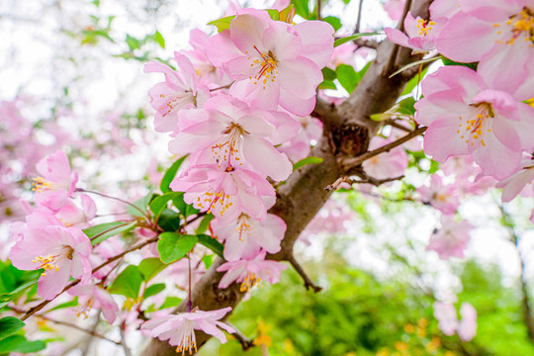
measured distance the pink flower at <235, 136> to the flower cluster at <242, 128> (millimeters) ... 7
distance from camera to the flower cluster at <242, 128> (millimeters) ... 155
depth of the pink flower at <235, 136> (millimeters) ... 161
